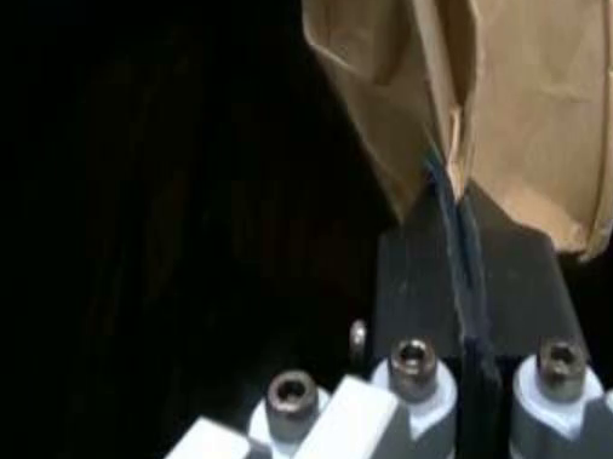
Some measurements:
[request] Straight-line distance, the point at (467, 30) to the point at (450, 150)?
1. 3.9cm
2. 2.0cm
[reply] 2.
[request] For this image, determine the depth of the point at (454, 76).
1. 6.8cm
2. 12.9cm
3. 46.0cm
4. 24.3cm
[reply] 2.
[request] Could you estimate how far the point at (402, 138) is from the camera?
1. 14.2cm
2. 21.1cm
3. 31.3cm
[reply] 1.
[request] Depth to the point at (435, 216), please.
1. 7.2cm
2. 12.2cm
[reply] 2.
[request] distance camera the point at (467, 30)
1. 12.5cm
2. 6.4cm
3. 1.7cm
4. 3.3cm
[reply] 1.
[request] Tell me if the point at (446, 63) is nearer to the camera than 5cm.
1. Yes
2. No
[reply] 2.
